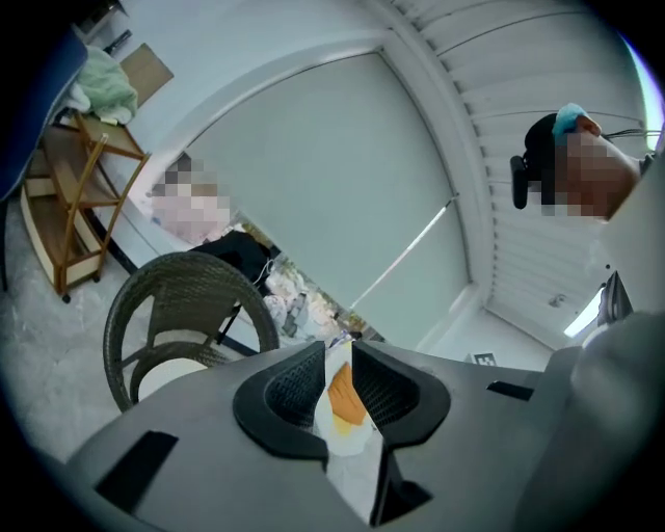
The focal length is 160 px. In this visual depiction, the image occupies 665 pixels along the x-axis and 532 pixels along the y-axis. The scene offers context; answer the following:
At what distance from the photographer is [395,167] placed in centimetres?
113.8

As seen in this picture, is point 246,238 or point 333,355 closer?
point 246,238

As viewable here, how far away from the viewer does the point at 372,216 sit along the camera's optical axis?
120.8 cm

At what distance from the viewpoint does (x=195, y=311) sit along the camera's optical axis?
1.277 ft

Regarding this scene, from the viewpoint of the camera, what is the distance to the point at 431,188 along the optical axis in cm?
135.1

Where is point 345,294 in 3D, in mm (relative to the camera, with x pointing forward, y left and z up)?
(1353, -88, -257)

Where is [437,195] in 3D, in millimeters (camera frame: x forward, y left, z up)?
(1412, -1082, 733)

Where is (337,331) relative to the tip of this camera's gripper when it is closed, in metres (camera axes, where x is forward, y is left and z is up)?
(1.063, -0.006, -0.469)

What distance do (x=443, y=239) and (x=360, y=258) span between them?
1162 millimetres

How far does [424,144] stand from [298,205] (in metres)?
1.34

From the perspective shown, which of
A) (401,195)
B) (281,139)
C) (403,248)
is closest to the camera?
(281,139)

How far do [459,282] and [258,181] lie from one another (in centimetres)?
293.4

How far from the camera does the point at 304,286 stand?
1519mm

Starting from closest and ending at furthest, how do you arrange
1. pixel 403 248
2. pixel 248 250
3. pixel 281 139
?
pixel 248 250 → pixel 281 139 → pixel 403 248

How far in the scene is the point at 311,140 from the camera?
0.86 meters

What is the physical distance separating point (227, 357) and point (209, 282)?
322 millimetres

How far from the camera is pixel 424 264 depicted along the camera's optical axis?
163.8cm

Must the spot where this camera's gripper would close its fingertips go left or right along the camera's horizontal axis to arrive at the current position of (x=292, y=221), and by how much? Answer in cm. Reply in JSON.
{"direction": "left", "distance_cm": 29.1}

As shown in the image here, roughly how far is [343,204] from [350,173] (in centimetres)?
23.4

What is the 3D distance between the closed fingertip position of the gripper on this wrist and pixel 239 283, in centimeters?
52.0

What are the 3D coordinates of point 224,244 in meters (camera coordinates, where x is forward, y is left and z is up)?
(0.607, 0.485, 0.090)

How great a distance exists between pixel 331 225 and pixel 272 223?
0.41 meters

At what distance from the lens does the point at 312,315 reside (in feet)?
3.63

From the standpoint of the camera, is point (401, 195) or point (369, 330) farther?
point (369, 330)

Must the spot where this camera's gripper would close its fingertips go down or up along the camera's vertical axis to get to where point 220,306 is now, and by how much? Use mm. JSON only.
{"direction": "down", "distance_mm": 87}

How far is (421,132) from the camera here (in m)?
1.11

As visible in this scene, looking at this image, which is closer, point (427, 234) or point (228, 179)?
point (228, 179)
